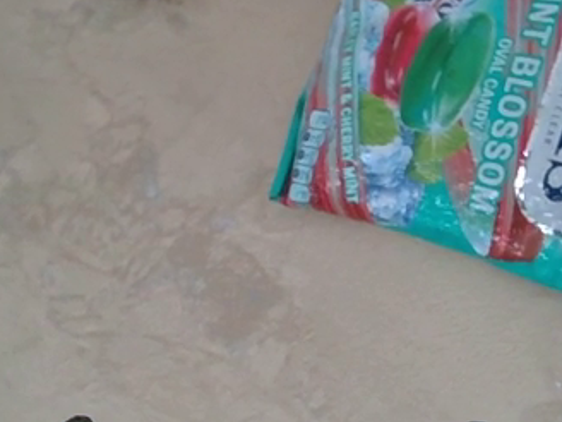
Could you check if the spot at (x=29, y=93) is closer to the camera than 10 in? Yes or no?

no

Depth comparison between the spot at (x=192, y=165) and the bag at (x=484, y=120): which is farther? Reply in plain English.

Of the two, the spot at (x=192, y=165) and the bag at (x=484, y=120), the farther is the spot at (x=192, y=165).

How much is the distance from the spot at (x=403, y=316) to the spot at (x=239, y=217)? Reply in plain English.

In the real scene, the spot at (x=403, y=316) and the spot at (x=239, y=217) are separated by 3.8 in, point to point.

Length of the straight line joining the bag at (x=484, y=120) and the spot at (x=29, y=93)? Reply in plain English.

The bag at (x=484, y=120) and the spot at (x=29, y=93) sit about 11.6 in from each other.

